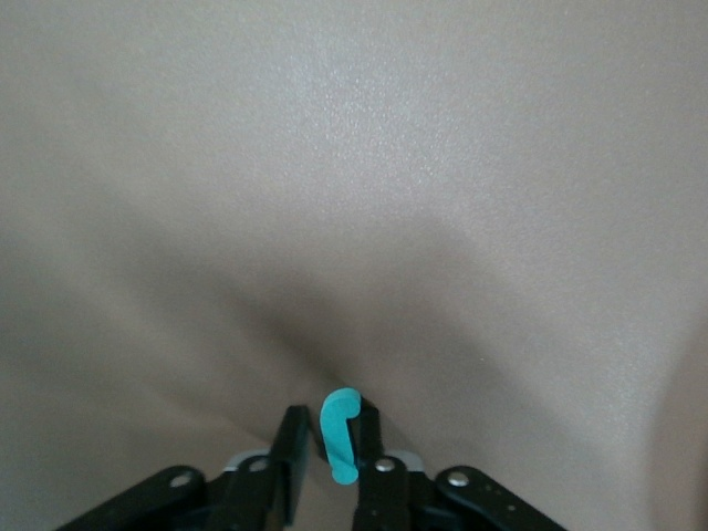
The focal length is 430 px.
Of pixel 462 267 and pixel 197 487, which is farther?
pixel 462 267

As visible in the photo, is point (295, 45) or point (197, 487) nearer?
point (197, 487)

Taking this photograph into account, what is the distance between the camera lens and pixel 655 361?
0.512ft

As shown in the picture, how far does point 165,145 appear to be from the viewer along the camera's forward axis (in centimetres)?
14.8

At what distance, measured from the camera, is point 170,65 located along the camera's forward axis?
5.71 inches

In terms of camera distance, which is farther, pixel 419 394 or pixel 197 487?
pixel 419 394

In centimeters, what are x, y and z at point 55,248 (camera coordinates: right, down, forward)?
(-10.9, -0.8, 15.4)

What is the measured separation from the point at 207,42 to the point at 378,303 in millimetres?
107

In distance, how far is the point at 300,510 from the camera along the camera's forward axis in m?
0.17

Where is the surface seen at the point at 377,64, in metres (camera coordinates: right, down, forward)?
(0.007, -0.069, 0.144)

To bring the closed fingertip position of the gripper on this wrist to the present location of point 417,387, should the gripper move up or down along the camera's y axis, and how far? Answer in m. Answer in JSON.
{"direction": "up", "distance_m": 0.019}

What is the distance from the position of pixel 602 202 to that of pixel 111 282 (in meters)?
0.18

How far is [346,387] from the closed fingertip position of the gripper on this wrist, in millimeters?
21

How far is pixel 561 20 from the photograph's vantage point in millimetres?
141

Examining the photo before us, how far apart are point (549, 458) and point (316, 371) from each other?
0.09 meters

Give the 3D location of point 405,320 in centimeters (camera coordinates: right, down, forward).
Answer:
(1.7, 1.8, 15.5)

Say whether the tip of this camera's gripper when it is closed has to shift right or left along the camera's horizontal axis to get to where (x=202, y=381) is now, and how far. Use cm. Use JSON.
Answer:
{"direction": "left", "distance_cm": 4.7}

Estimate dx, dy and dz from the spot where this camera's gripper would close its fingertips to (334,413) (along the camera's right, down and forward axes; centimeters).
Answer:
(0.2, -1.3, -1.6)

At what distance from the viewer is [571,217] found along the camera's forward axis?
15.0cm

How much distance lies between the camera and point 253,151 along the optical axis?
0.15 meters

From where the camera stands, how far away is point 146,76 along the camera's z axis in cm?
14.6

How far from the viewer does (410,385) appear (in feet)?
0.52

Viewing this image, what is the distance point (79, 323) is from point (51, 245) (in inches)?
1.18

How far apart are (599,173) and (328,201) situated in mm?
95
